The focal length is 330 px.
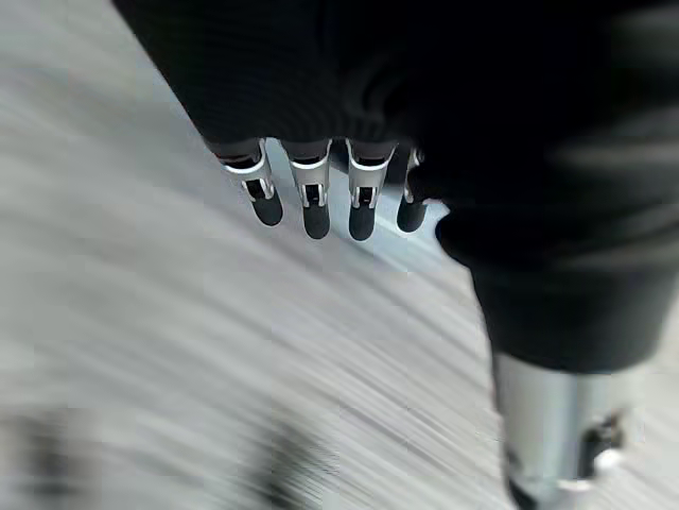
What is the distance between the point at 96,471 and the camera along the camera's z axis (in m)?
0.466

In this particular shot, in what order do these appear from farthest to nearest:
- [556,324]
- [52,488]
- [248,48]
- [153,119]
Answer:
[153,119] → [52,488] → [556,324] → [248,48]

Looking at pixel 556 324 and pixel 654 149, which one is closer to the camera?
pixel 654 149

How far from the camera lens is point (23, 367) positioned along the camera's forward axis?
1.477 feet

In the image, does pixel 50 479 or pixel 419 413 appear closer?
pixel 50 479

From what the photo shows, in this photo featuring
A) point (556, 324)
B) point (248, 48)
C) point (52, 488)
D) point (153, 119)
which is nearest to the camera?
point (248, 48)

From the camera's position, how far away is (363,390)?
2.289 feet

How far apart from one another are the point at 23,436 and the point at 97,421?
0.082 metres

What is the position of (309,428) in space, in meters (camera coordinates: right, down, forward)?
(-0.072, 0.295, 0.630)

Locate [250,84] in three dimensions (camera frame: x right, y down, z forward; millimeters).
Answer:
(-38, -75, 132)

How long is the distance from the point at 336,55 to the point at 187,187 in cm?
57.5

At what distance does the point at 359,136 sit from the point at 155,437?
56.7 cm

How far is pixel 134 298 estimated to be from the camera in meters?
0.531

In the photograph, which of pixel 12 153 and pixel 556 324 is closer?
pixel 556 324

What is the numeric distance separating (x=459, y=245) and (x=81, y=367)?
586mm

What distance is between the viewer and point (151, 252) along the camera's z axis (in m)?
0.554

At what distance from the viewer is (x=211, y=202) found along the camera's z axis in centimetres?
61.9

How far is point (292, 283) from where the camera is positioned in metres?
0.664

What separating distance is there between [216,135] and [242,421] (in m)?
0.531

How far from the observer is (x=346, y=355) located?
2.275ft

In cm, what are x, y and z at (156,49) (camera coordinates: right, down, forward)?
(-7.4, -8.7, 12.8)

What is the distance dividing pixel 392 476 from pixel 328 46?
777 mm

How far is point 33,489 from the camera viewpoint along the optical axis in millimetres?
430
